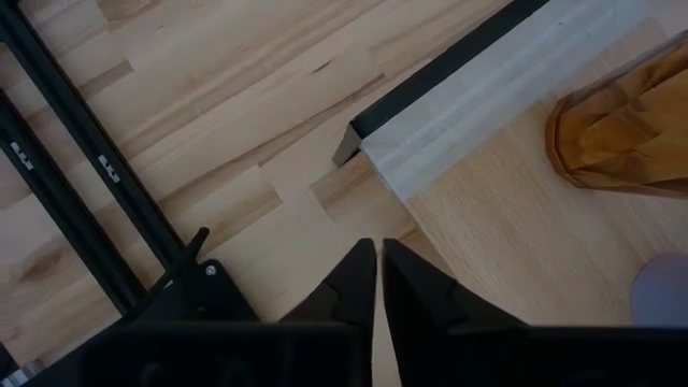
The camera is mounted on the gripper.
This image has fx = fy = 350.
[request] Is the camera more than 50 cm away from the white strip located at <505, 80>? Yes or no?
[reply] No.
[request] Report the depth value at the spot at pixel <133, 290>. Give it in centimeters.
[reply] Approx. 31.9 cm.
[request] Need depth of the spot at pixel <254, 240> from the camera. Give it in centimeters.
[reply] Approx. 34.3 cm.
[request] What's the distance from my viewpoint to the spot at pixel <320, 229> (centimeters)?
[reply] Approx. 34.8 cm.
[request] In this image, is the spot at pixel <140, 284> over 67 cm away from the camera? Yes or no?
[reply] No.
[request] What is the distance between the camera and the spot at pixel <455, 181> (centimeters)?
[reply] Approx. 20.7 cm.
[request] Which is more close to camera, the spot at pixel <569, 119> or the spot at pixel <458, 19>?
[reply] The spot at pixel <569, 119>.
